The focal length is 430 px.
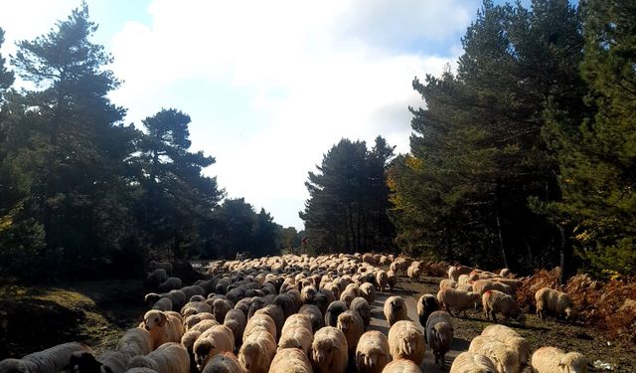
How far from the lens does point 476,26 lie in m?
30.3

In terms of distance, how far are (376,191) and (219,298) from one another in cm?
4234

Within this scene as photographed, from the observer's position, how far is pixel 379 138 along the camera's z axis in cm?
6831

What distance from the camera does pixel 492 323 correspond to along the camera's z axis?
55.5 feet

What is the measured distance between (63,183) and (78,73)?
6.97 meters

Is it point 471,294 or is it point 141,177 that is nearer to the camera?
point 471,294

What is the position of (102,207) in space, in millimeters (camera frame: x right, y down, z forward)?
(-13928, 1351, 27891)

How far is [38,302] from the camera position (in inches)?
680

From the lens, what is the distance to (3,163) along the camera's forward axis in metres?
16.2

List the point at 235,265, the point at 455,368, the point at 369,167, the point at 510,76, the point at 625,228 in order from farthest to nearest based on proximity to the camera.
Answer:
1. the point at 369,167
2. the point at 235,265
3. the point at 510,76
4. the point at 625,228
5. the point at 455,368

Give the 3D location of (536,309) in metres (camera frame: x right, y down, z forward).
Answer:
(9.57, 5.41, 18.91)

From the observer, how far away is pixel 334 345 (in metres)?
9.79

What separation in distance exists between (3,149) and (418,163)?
120ft

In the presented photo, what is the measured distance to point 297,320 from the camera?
12.1m

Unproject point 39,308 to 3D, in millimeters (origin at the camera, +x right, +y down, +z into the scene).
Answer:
(-10433, 4575, 16125)

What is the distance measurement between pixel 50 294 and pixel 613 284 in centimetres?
2525

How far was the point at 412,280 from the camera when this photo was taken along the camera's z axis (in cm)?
3034

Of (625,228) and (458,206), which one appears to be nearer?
(625,228)

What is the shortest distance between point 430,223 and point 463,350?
2233cm

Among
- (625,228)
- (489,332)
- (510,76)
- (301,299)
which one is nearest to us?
(489,332)

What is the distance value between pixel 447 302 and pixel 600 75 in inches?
400

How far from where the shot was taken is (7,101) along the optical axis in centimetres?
2291
